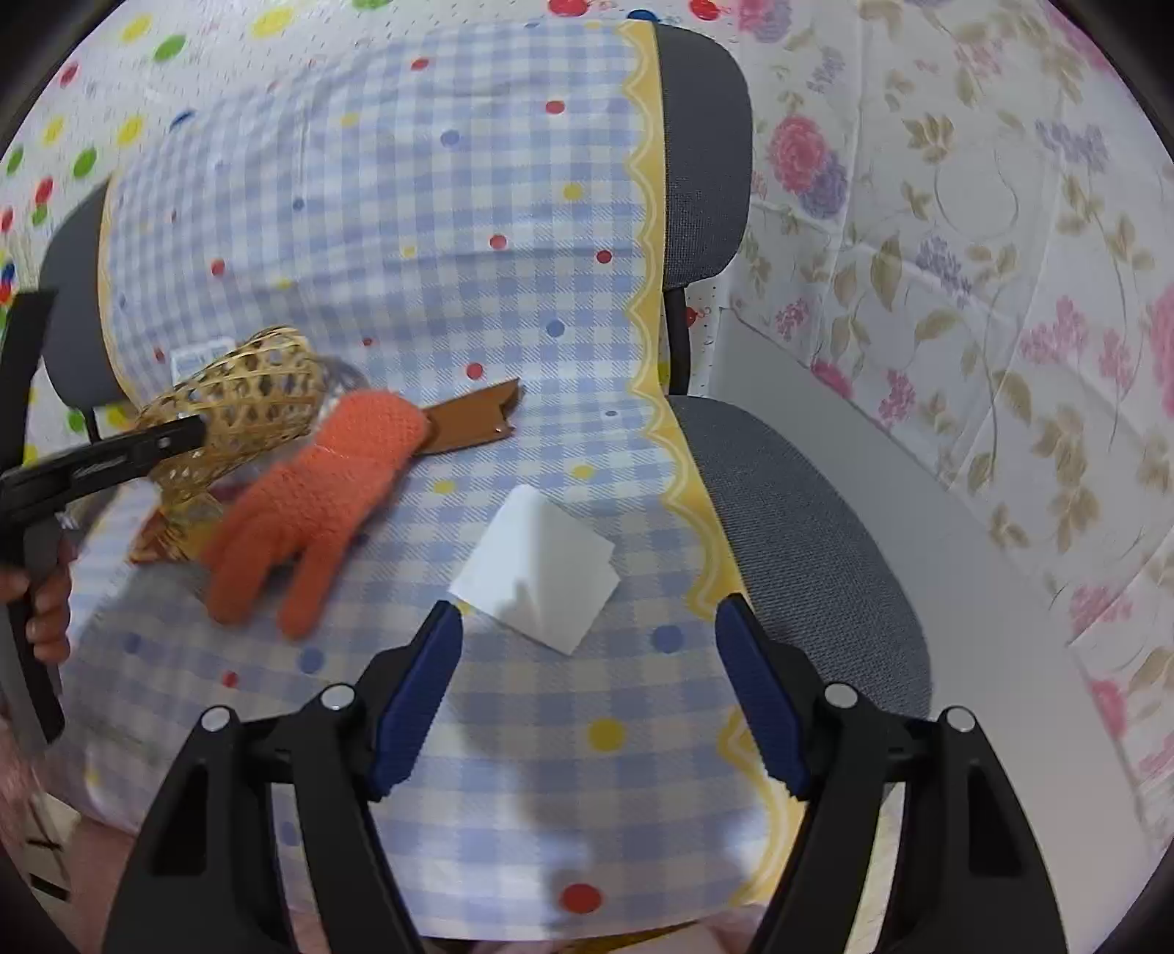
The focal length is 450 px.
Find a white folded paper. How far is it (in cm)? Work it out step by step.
Position in the image: (535, 565)
Edges: (482, 534), (601, 610)
Span in the image = √((601 − 482)² + (610 − 534)²) = 141 px
Physical span ≈ 6.6 cm
Distance = focal length × physical span ÷ span in the image = 450 × 6.6 ÷ 141 = 21.1 cm
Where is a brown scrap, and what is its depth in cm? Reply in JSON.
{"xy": [478, 425], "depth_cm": 31.9}
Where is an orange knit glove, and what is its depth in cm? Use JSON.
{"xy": [316, 500], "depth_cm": 21.9}
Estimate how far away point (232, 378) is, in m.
0.212
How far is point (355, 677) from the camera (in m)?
0.176
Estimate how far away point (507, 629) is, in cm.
20.3
